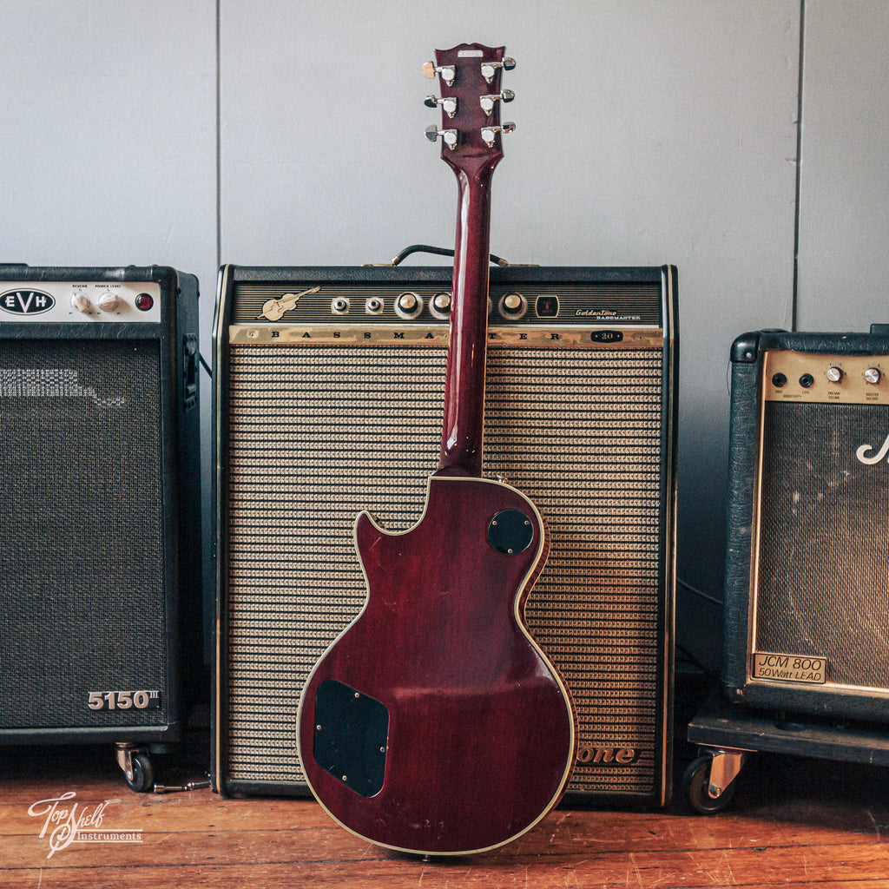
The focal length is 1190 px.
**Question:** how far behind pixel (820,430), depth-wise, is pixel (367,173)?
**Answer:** The depth of pixel (367,173) exceeds that of pixel (820,430) by 0.41 meters.

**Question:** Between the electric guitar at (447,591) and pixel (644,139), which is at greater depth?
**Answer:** Of the two, the electric guitar at (447,591) and pixel (644,139), the farther is pixel (644,139).

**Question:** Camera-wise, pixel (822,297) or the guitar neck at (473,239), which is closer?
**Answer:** Of pixel (822,297) and the guitar neck at (473,239), the lower depth value goes to the guitar neck at (473,239).

